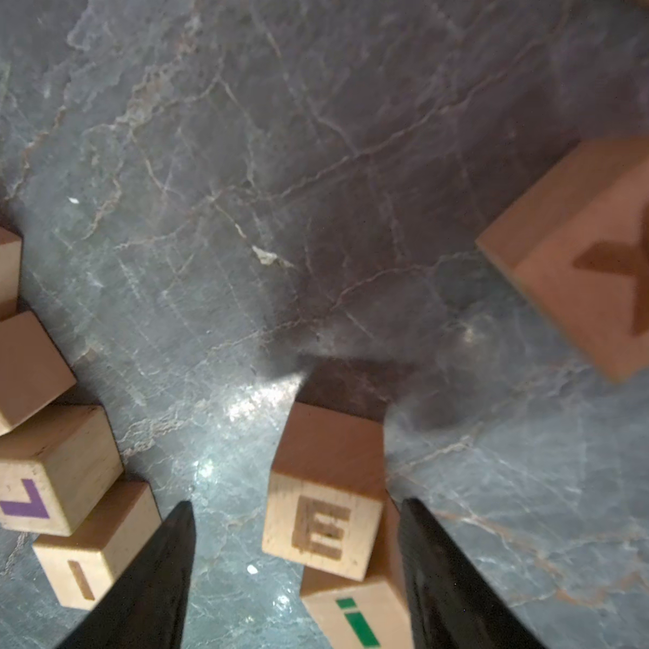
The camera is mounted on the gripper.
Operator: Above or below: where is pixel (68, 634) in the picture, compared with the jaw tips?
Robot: Below.
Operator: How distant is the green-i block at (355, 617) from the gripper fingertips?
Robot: About 0.04 m.
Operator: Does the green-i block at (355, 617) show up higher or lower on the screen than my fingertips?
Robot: Lower.
